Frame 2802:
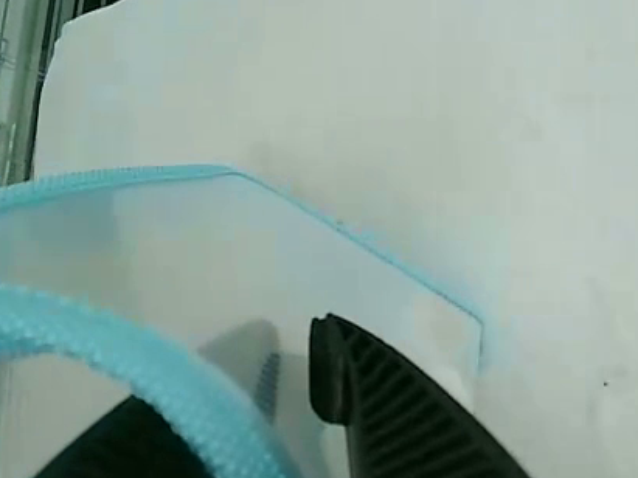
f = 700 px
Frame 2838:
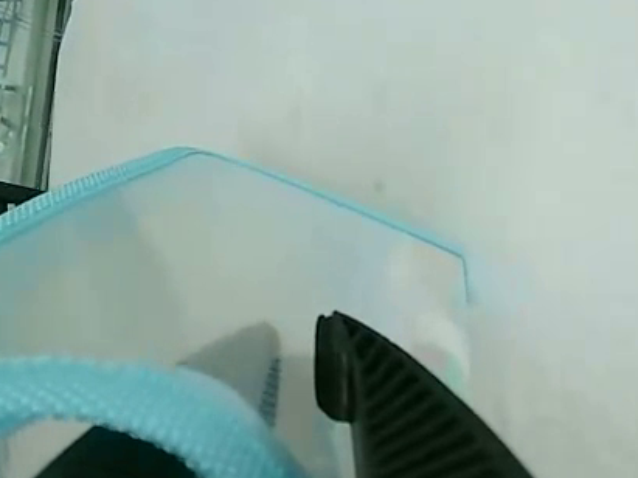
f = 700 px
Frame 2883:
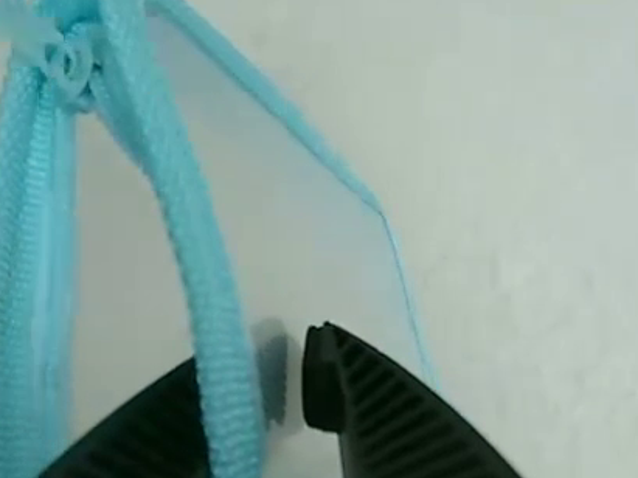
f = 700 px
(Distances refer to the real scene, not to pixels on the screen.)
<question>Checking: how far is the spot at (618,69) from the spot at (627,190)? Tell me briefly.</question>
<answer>That's roughly 70 millimetres.</answer>
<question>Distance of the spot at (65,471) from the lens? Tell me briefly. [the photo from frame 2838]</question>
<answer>That's 89 millimetres.</answer>
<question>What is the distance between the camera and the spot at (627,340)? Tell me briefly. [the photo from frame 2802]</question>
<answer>Looks like 236 millimetres.</answer>
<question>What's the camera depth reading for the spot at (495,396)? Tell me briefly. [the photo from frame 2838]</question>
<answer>Maybe 271 millimetres.</answer>
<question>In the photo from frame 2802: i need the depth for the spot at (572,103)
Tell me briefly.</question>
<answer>Depth: 264 millimetres.</answer>
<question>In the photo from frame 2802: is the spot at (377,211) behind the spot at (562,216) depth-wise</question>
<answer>yes</answer>
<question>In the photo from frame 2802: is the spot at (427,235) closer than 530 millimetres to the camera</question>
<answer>yes</answer>
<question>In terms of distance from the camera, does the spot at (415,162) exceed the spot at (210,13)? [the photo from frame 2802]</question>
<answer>no</answer>
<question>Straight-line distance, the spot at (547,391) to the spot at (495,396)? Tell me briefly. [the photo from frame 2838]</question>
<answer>Around 20 millimetres, point to point.</answer>
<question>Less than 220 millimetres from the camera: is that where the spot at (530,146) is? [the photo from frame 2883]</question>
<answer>no</answer>
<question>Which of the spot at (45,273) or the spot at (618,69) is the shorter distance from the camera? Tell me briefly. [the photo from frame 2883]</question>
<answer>The spot at (45,273) is the nearer one.</answer>
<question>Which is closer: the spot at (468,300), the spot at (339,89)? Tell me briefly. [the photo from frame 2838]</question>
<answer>Looks like the spot at (468,300).</answer>
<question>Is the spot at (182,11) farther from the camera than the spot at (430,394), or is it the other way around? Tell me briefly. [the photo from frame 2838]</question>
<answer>the spot at (182,11)</answer>
